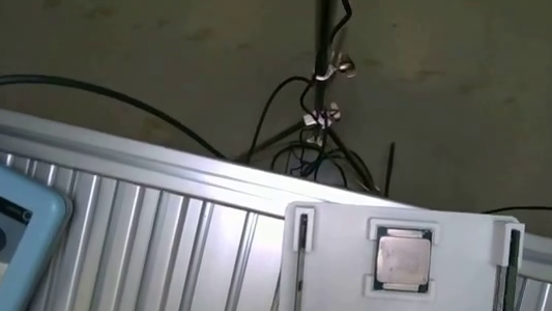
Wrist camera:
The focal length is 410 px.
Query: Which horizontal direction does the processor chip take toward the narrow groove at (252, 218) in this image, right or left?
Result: Left.
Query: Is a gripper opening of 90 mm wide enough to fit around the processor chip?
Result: Yes.
